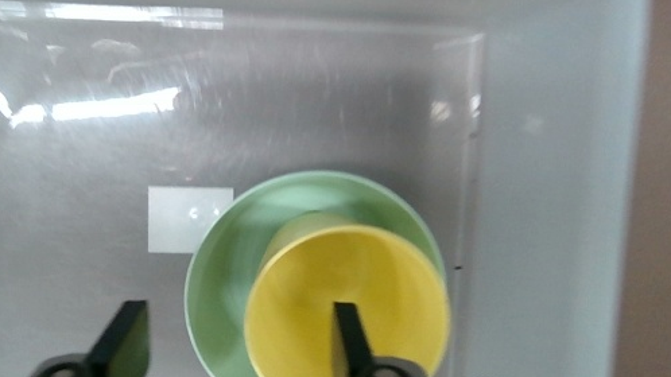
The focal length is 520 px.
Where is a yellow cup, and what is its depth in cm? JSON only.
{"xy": [328, 259], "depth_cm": 25.4}
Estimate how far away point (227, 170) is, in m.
0.280
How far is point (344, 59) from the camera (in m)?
0.277
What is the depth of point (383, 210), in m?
0.248
